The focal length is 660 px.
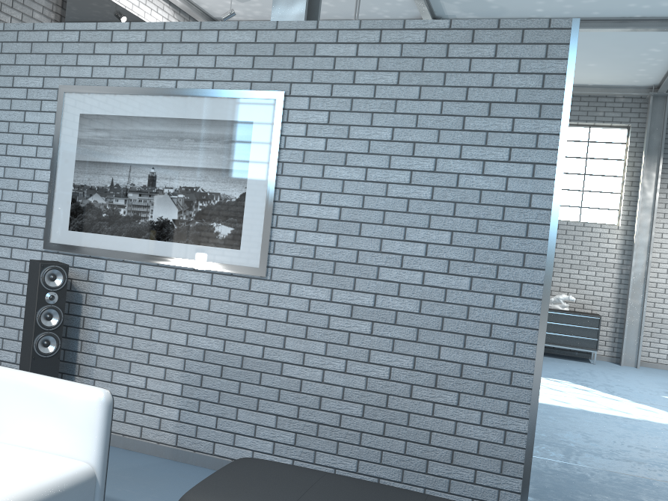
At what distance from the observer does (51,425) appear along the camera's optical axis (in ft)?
8.61

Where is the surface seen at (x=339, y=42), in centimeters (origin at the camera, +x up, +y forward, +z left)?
(110, 351, -3)

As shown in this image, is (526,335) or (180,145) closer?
(526,335)

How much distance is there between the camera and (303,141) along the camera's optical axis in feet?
11.7

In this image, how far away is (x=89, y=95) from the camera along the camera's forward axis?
395cm

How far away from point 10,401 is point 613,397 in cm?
621

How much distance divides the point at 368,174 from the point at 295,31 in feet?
2.92

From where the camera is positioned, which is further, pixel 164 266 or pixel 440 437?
pixel 164 266

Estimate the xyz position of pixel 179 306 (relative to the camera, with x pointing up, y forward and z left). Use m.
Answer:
(-0.32, 3.77, 0.88)

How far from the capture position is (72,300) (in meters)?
3.98

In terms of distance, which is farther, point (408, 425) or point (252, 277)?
point (252, 277)

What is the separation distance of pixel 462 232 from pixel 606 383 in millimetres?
5576

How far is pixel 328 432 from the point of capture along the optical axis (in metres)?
3.49

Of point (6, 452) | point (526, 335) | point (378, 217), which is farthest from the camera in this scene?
point (378, 217)

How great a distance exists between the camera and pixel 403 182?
3398 mm

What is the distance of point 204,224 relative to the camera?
3710mm

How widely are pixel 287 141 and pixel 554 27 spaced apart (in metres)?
1.44

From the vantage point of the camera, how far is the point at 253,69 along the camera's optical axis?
365 centimetres

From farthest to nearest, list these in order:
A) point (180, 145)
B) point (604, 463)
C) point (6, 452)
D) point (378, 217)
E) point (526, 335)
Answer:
point (604, 463) → point (180, 145) → point (378, 217) → point (526, 335) → point (6, 452)

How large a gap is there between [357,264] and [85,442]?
5.14 ft

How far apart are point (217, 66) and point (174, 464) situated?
88.5 inches

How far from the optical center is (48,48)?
4068 millimetres

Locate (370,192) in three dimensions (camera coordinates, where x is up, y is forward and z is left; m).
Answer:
(0.30, 3.45, -0.19)
